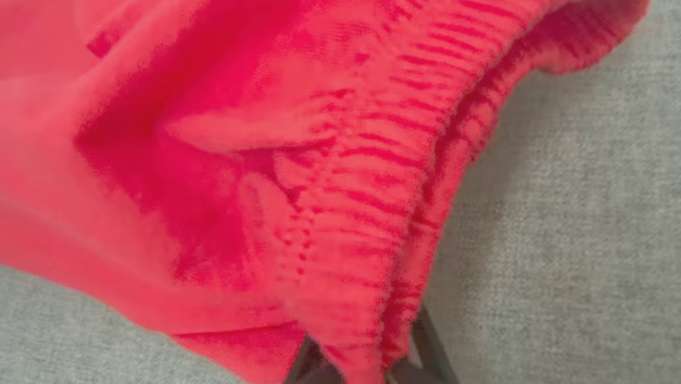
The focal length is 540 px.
Which has the larger depth value, the point at x=319, y=108 or the point at x=506, y=178?
1) the point at x=506, y=178
2) the point at x=319, y=108
=> 1) the point at x=506, y=178
Out of the point at x=310, y=373 and the point at x=557, y=128, which is closer in?
1) the point at x=310, y=373
2) the point at x=557, y=128
=> 1) the point at x=310, y=373
What is the true 3D distance from the point at x=353, y=84 to the point at x=557, y=128?
1) 2 in
2) 4 in
3) 9 in
=> 1) 2 in
